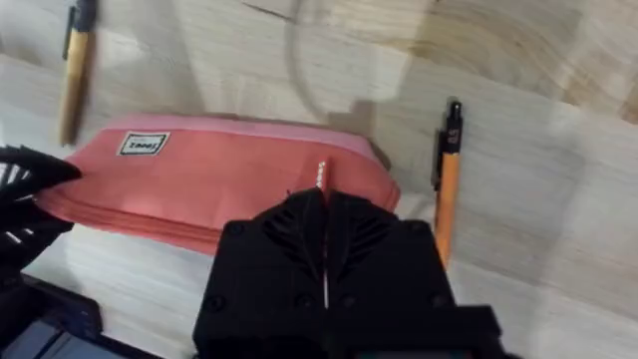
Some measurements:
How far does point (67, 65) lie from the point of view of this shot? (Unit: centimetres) That's 27.0 cm.
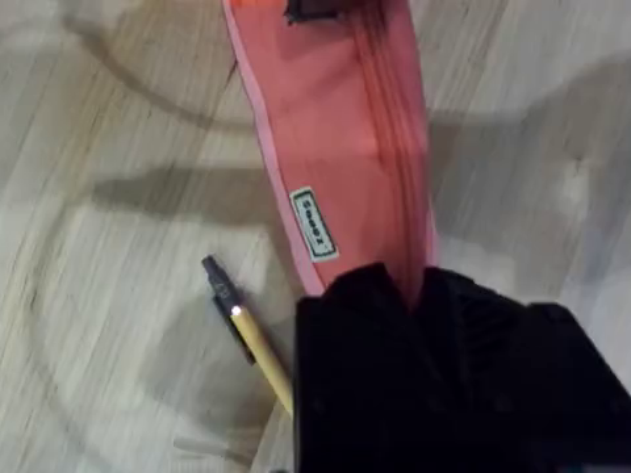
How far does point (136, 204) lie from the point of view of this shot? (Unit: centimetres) That's 26.2 cm.
